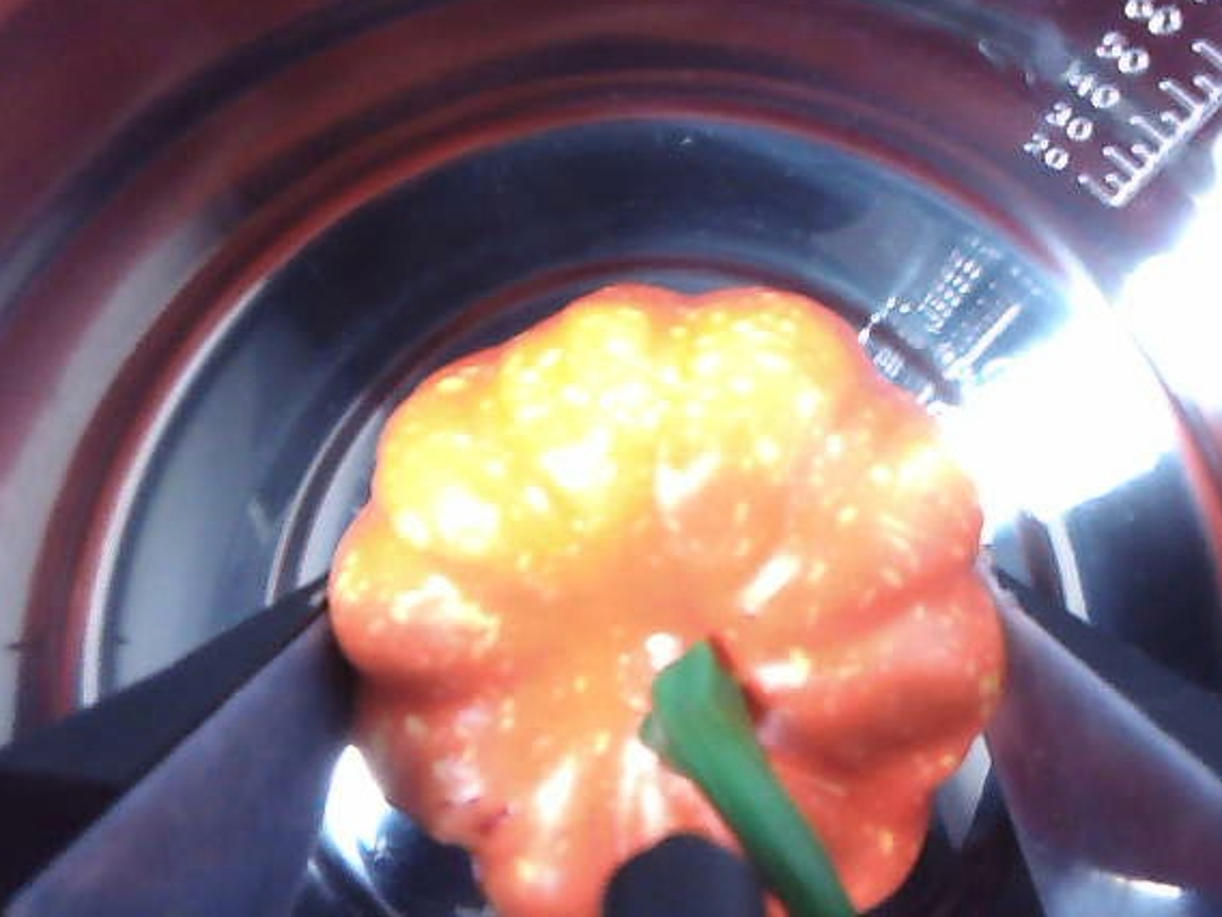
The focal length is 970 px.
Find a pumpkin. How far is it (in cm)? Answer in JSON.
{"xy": [663, 582], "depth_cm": 10.7}
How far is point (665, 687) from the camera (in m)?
0.098
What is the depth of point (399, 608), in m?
0.106
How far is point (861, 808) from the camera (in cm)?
11.2
